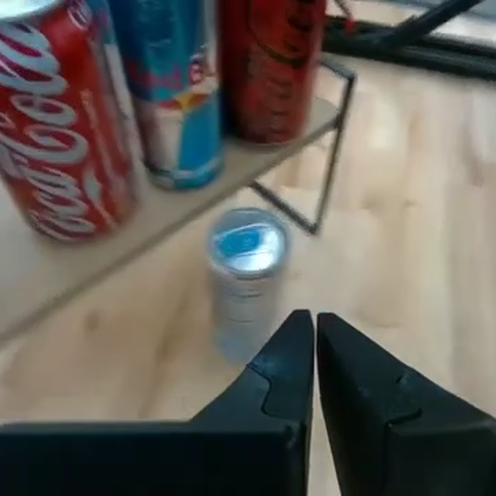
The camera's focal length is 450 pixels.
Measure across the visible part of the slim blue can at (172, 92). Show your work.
Real size ~ 4.3 cm
Edges: (131, 95), (218, 90)
Apparent size = sqrt((218 - 131)**2 + (95 - 90)**2) = 87 px
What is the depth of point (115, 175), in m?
0.22
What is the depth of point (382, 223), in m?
0.46
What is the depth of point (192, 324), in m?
0.38
